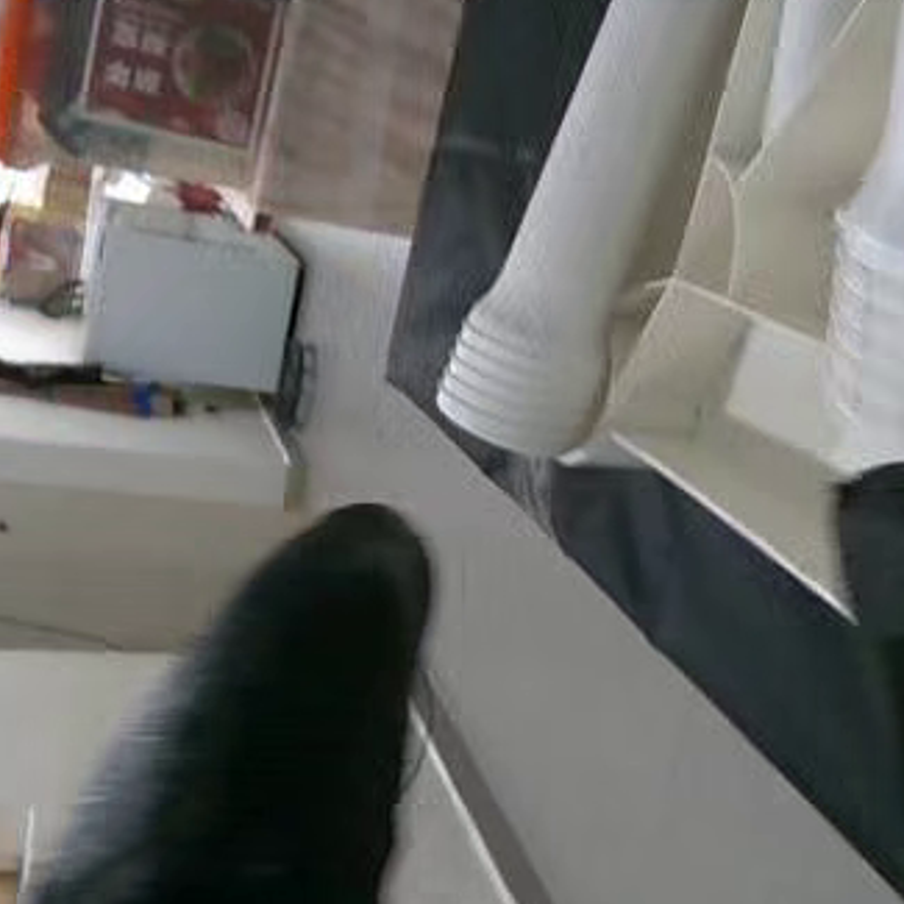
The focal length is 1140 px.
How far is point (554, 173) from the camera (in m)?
0.361
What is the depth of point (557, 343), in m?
0.363
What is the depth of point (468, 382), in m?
0.372
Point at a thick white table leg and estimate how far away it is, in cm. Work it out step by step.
Pixel: (524, 388)
Opposite edges: (588, 63), (709, 111)
Span in the image = sqrt((709 - 588)**2 + (111 - 63)**2) = 130 px
True span ~ 4.2 cm
Depth = focal length * true span / span in the image = 1140 * 4.2 / 130 = 36.8 cm
